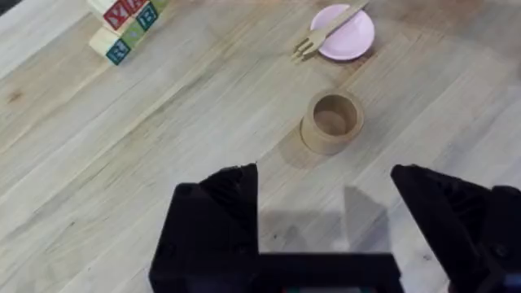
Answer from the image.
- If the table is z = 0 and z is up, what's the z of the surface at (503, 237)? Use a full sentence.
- Measured up from the table, the surface at (503, 237) is at 22.7 centimeters.
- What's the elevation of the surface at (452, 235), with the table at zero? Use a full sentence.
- Relative to the table, the height of the surface at (452, 235) is 21.4 centimeters.
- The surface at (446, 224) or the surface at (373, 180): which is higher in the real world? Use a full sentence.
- The one that's higher is the surface at (446, 224).
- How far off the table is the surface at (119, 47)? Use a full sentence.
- Measured up from the table, the surface at (119, 47) is at 1.9 centimeters.
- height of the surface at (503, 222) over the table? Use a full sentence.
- Relative to the table, the height of the surface at (503, 222) is 22.1 centimeters.
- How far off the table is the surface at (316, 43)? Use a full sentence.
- The surface at (316, 43) is 1.9 centimeters above the table.
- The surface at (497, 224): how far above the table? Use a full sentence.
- Measured up from the table, the surface at (497, 224) is at 22.2 centimeters.
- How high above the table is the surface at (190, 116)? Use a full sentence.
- Relative to the table, the height of the surface at (190, 116) is 0.0 centimeters.
